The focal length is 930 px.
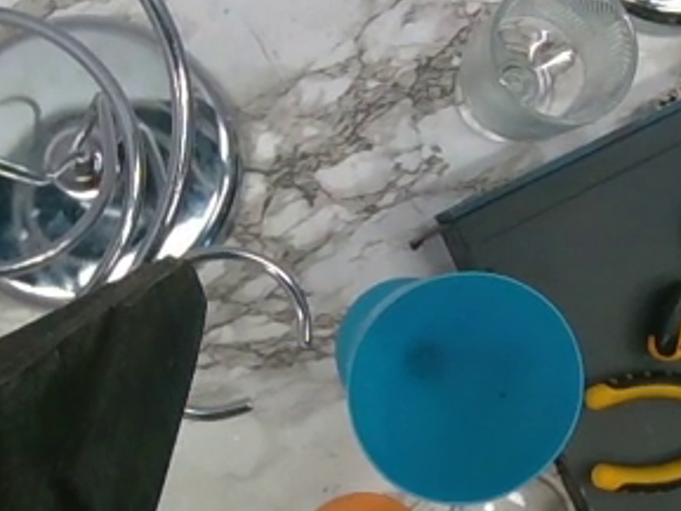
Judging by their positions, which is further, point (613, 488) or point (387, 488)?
point (387, 488)

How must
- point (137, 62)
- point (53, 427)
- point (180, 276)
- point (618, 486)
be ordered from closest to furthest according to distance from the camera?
point (53, 427) < point (180, 276) < point (618, 486) < point (137, 62)

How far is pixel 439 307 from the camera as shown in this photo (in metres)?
0.351

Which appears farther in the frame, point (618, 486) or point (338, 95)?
point (338, 95)

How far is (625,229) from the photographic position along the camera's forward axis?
0.459 m

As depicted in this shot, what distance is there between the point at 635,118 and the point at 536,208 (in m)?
0.099

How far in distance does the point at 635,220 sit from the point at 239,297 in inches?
8.13

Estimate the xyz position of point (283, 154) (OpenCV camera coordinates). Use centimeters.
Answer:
(-2.8, -5.3, 49.2)

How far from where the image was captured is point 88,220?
46.2cm

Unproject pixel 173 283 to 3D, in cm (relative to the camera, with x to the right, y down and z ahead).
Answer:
(-2.4, 0.4, 14.2)

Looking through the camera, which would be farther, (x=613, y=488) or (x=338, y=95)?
(x=338, y=95)

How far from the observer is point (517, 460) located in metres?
0.340

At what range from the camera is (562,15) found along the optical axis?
0.391m

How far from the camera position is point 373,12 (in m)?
0.495

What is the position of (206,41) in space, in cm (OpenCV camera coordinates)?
(-6.9, -11.2, 48.9)

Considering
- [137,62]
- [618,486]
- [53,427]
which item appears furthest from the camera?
[137,62]

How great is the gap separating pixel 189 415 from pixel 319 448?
67 millimetres

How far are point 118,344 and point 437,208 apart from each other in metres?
0.384

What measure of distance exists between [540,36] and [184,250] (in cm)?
20.1

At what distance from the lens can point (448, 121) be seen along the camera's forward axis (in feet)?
1.634

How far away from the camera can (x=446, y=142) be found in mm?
498

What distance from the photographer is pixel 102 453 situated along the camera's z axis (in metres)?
0.120

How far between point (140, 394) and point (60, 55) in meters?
0.374
